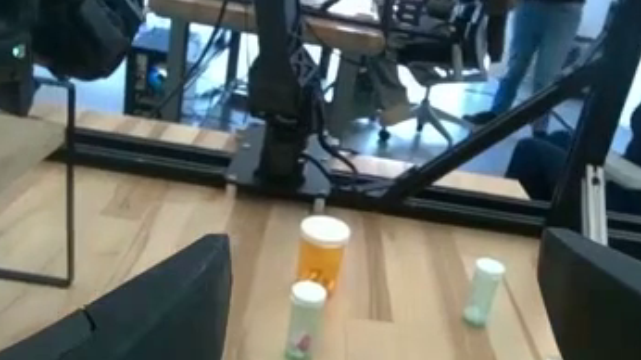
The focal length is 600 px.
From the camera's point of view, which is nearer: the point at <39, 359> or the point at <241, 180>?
point at <39, 359>
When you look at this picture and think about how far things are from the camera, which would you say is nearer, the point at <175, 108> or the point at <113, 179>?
point at <113, 179>
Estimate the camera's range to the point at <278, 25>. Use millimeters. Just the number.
624
